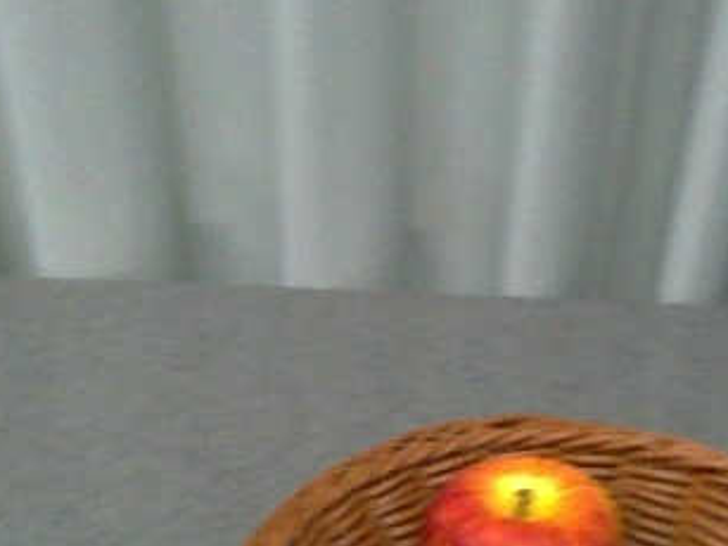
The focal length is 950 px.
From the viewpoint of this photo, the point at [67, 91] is 22 inches away.
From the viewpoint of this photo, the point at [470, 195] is 24 inches away.
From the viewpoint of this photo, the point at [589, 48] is 21 inches away.
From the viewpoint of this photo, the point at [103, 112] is 23 inches away.
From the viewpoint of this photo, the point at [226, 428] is 19 inches away.
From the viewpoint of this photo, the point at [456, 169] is 24 inches away.
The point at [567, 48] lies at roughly 21 inches from the camera.
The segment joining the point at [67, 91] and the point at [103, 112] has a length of 1 inch.
